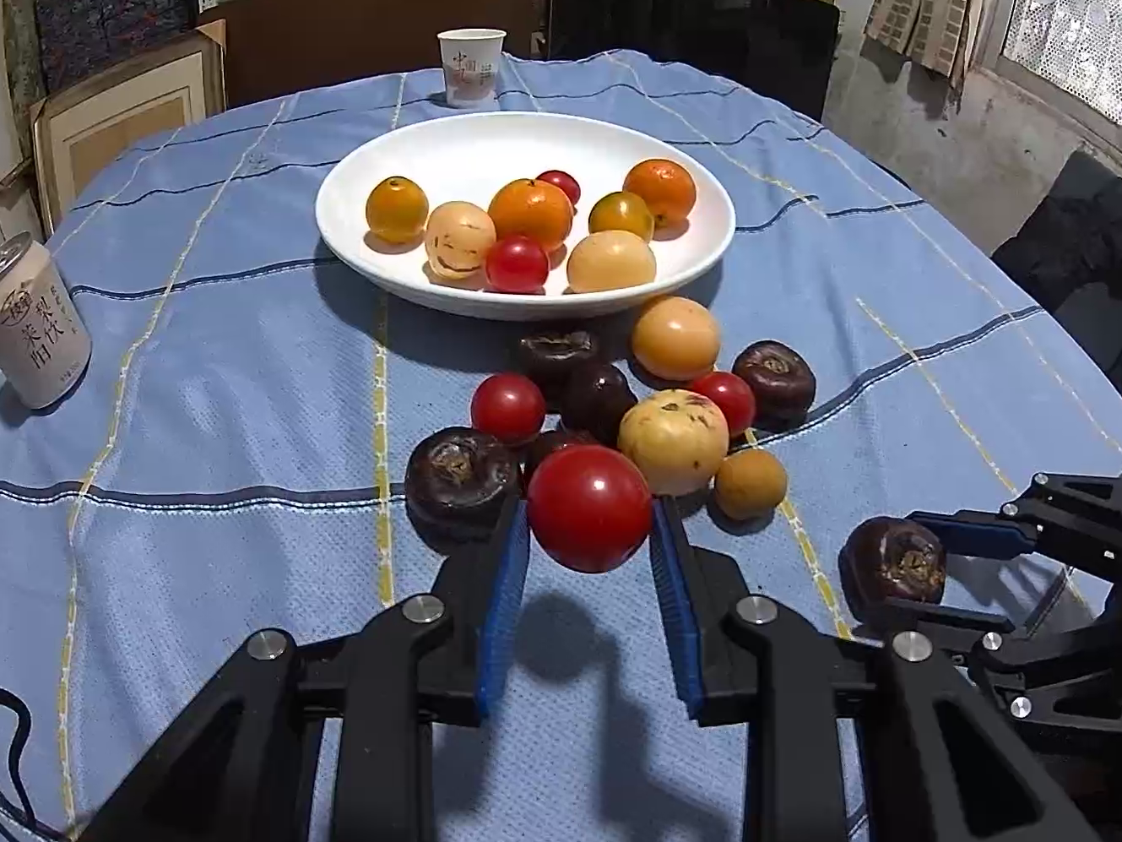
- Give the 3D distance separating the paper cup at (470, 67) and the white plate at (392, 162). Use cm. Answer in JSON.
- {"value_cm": 21.6}
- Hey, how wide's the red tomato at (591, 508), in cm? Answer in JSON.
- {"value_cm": 2.8}
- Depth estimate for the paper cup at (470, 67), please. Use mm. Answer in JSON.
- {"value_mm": 458}
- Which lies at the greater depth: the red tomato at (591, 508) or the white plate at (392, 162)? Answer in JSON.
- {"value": "white plate"}
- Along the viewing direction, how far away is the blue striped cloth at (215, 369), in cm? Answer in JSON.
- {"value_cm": 21.3}
